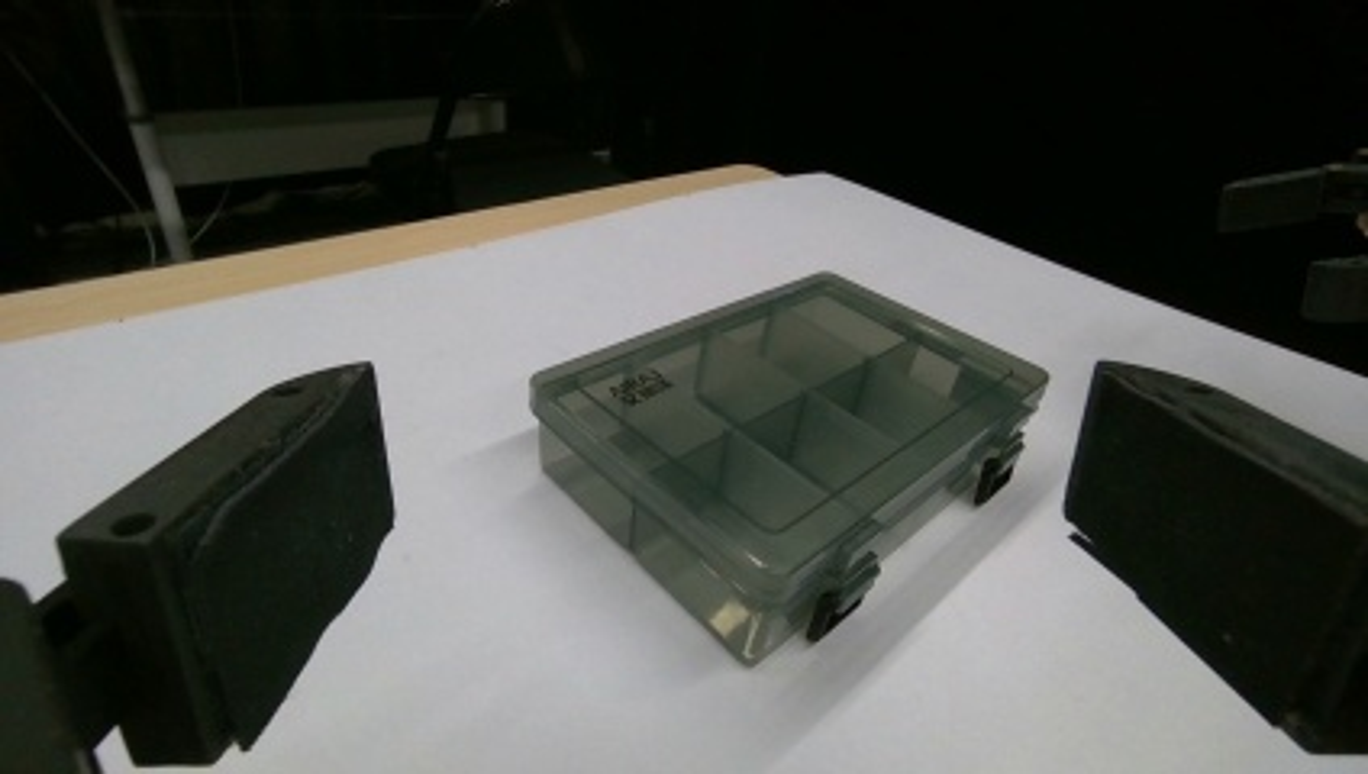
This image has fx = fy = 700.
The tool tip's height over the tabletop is 144 mm.
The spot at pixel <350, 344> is 0 mm above the tabletop.
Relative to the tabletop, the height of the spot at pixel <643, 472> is 43 mm.
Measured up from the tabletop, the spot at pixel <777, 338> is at 26 mm.
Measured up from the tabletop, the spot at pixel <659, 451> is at 42 mm.
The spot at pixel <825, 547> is 49 mm above the tabletop.
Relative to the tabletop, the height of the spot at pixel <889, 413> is 24 mm.
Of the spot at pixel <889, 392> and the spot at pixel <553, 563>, the spot at pixel <889, 392> is higher.
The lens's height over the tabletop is 208 mm.
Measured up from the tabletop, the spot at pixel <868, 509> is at 50 mm.
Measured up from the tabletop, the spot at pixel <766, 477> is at 33 mm.
